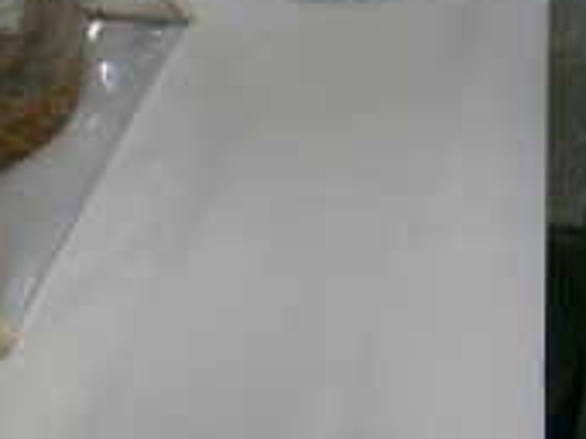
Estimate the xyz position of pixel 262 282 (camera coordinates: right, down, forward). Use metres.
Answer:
(-0.014, 0.027, 0.314)

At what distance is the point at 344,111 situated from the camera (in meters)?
0.389

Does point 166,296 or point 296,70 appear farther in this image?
point 296,70

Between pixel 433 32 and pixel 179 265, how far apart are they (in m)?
0.211

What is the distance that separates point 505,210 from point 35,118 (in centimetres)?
22.6

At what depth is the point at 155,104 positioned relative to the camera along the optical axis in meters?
0.396

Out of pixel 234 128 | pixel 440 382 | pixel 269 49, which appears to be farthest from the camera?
pixel 269 49

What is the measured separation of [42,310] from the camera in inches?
11.95

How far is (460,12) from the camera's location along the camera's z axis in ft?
1.473

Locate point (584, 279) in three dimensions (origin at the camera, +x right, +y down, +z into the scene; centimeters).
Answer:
(16.9, 3.6, 46.0)

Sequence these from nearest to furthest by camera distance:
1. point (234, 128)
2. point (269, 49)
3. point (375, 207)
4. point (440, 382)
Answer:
point (440, 382) < point (375, 207) < point (234, 128) < point (269, 49)

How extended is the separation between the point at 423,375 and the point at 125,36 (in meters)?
0.271

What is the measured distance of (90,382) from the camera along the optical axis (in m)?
0.279

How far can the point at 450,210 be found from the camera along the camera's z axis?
34.2 centimetres

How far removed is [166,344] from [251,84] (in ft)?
0.556

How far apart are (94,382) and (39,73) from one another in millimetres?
159

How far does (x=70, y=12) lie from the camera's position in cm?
37.2

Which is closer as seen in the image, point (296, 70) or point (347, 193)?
point (347, 193)

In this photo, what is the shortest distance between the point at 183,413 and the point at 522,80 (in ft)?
0.820

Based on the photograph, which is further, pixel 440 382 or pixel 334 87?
pixel 334 87

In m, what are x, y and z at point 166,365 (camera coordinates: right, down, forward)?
(-0.050, 0.057, 0.286)

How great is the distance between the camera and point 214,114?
0.389 m

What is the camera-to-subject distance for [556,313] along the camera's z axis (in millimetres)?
442
